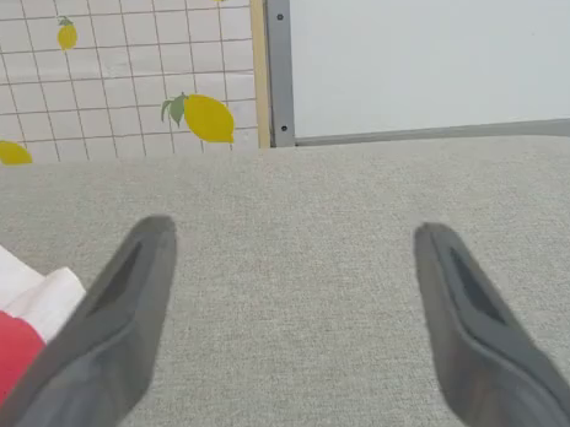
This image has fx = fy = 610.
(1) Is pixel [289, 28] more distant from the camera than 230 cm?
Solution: no
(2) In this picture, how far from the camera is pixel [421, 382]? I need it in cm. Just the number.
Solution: 27.6
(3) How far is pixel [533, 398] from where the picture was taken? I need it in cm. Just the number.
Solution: 7.6
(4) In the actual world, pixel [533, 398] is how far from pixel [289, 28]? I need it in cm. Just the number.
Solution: 107.2
